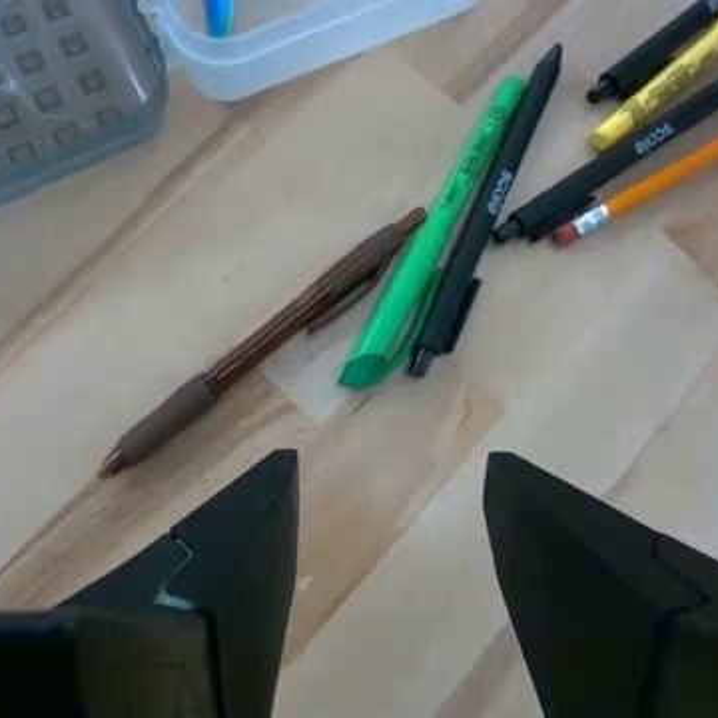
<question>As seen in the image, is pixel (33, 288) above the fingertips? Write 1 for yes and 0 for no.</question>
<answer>1</answer>
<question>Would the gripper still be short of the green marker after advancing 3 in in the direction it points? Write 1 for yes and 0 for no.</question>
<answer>1</answer>
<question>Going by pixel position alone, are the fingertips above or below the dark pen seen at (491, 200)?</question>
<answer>below</answer>
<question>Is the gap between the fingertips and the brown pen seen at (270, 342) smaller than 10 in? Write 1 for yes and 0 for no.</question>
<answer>1</answer>
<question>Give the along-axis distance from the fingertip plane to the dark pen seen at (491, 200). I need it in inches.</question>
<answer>6 in</answer>
